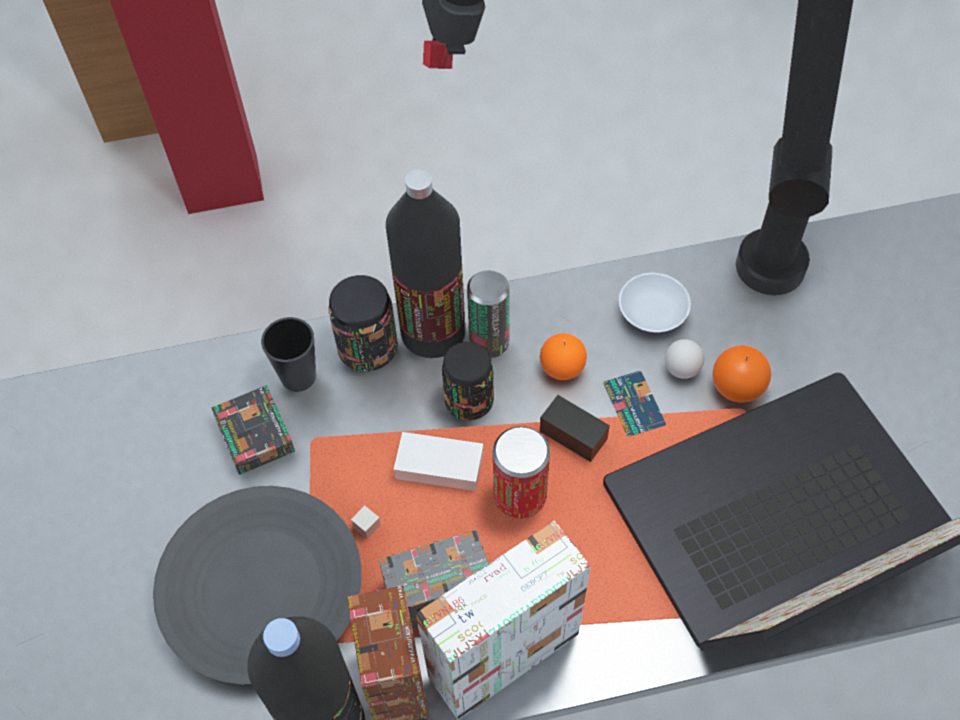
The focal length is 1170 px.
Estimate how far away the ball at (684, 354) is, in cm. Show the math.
Real size ≈ 5.0 cm
Endpoints: (684, 339), (684, 378)
Size in the image = 378 - 339 = 39 px
Depth = focal length × real size / size in the image = 1170 × 5.0 / 39 = 150.0 cm
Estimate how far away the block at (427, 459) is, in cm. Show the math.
Real size ≈ 10.4 cm
Endpoints: (397, 455), (480, 467)
Size in the image = √((480 - 397)² + (467 - 455)²) = 84 px
Depth = focal length × real size / size in the image = 1170 × 10.4 / 84 = 144.9 cm
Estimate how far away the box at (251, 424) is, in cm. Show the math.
Real size ≈ 9.6 cm
Endpoints: (239, 396), (267, 462)
Size in the image = √((267 - 239)² + (462 - 396)²) = 72 px
Depth = focal length × real size / size in the image = 1170 × 9.6 / 72 = 156.0 cm
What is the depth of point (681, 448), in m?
1.457
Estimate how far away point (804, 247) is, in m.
1.589
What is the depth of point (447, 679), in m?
1.196
